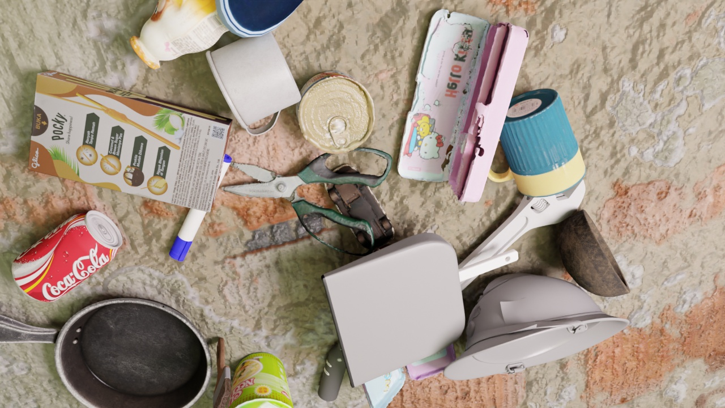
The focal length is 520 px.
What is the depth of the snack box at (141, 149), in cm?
55.1
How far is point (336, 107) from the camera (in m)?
0.561
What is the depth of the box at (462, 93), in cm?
59.2
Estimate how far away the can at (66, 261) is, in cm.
58.2
